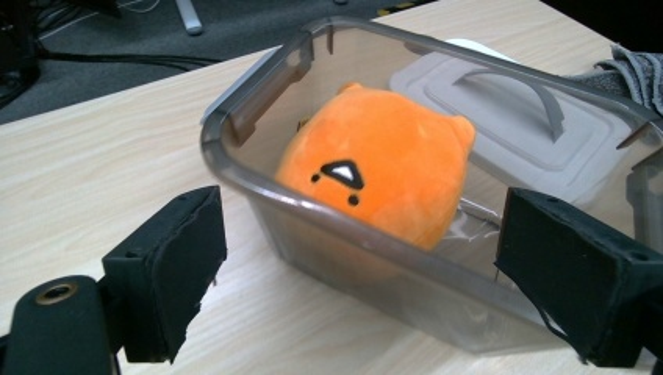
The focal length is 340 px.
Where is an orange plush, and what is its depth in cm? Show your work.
Pixel: (374, 160)
Endpoints: (309, 122), (460, 191)
Size in the image = sqrt((460 - 309)^2 + (191 - 122)^2) = 166 px
Actual size ≈ 10.9 cm
Depth = focal length * actual size / size in the image = 340 * 10.9 / 166 = 22.3 cm
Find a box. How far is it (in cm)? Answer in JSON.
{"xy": [518, 157], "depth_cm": 31.9}
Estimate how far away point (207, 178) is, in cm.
31.9
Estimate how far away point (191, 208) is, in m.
0.078
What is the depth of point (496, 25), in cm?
49.2
